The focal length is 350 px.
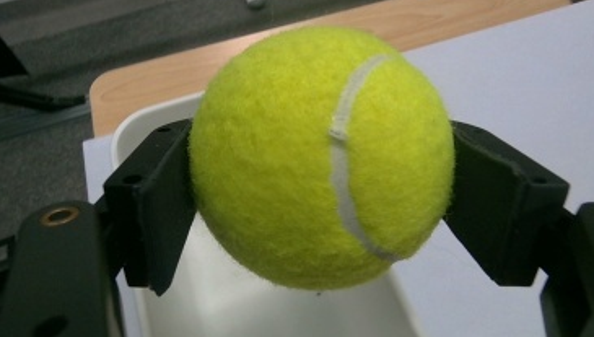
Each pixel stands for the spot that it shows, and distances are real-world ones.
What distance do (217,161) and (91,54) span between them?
147.3 cm

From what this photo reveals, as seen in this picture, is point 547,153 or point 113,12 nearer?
point 547,153

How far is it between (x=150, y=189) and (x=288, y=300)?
17.0cm

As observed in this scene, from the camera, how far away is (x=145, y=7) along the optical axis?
4.698 feet

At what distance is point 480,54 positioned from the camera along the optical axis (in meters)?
0.334

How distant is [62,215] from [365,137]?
6.6 centimetres

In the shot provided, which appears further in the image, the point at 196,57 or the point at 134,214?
the point at 196,57

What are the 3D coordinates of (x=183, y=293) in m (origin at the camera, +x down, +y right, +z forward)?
(0.079, -0.072, 0.221)

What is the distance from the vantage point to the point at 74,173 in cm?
103.0

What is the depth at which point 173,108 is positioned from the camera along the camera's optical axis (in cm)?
18.4

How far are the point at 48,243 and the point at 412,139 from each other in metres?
0.075

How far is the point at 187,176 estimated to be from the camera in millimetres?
97

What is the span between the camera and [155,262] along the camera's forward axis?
78mm

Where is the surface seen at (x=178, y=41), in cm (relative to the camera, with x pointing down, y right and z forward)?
(-47.8, -44.8, 132.9)

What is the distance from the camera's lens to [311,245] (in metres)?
0.079

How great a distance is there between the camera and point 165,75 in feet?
1.144

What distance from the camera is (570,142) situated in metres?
0.283

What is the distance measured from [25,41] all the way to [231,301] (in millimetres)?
1580

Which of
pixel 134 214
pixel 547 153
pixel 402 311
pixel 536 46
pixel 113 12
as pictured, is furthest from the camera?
pixel 113 12

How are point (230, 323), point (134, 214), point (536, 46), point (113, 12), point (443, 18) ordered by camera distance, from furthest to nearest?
point (113, 12), point (443, 18), point (536, 46), point (230, 323), point (134, 214)

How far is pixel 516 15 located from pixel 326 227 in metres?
0.441

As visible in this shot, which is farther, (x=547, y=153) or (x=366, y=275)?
(x=547, y=153)

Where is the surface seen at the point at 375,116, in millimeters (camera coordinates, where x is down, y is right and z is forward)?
(-11, 16, 74)
